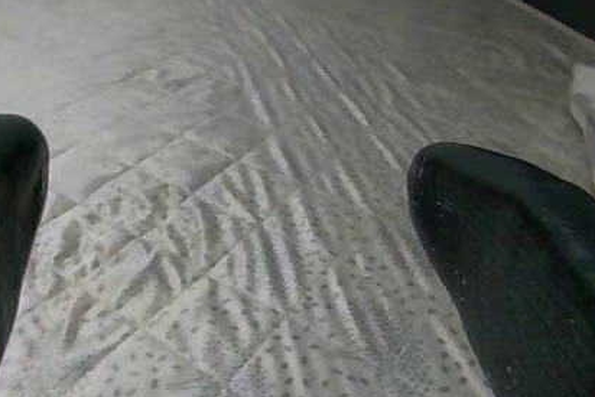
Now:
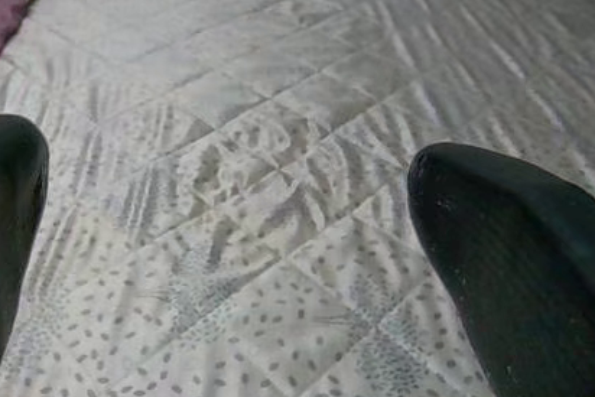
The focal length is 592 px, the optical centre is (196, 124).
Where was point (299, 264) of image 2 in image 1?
[155, 332]
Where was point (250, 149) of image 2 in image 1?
[112, 220]
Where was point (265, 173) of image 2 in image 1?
[125, 243]
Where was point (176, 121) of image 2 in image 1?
hidden
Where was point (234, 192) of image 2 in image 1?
[94, 266]
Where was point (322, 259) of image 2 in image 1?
[177, 324]
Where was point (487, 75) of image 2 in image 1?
[335, 126]
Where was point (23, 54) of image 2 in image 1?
out of view
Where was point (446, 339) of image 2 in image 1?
[292, 389]
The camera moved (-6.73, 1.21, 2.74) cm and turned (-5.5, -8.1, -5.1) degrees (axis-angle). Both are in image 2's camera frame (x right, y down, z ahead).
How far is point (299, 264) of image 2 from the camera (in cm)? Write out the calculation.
Match in image 1: (155, 332)
Lens distortion: small
Corrected for the turn = (155, 332) rotated by (5.5, 8.1, 5.1) degrees = (223, 269)
Parallax in x = 223 - 299 = -76 px
Pixels from centre = 223 - 196 = 27 px
Depth = (focal length × move right - pixels from centre × move ahead) / parallax = (592 × (-6.73) - 27 × 2.74) / (-76) = (-3984.16 - 73.98) / (-76) = -4058.14 / (-76) = 53.4 cm
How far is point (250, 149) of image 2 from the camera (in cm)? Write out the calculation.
Match in image 1: (112, 220)
Lens distortion: small
Corrected for the turn = (112, 220) rotated by (5.5, 8.1, 5.1) degrees = (191, 158)
Parallax in x = 191 - 250 = -59 px
Pixels from centre = 191 - 196 = -5 px
Depth = (focal length × move right - pixels from centre × move ahead) / parallax = (592 × (-6.73) - (-5) × 2.74) / (-59) = (-3984.16 - (-13.7)) / (-59) = -3970.46 / (-59) = 67.3 cm
